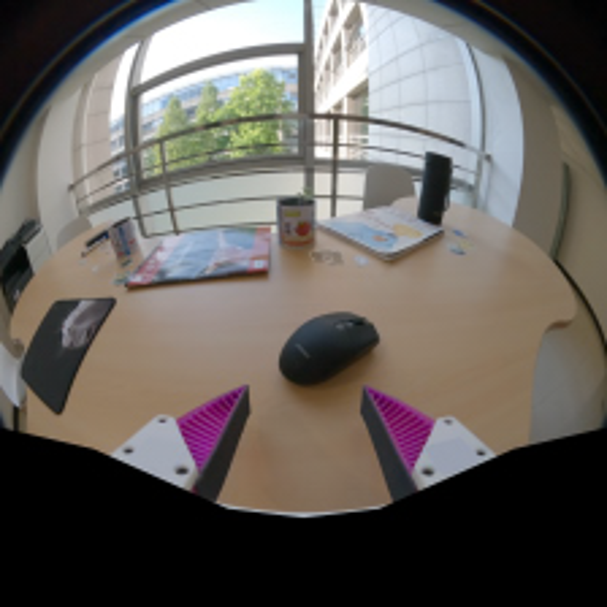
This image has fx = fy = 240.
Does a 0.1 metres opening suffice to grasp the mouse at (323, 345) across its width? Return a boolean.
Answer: True
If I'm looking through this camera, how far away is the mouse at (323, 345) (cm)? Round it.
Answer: Approximately 22 centimetres.
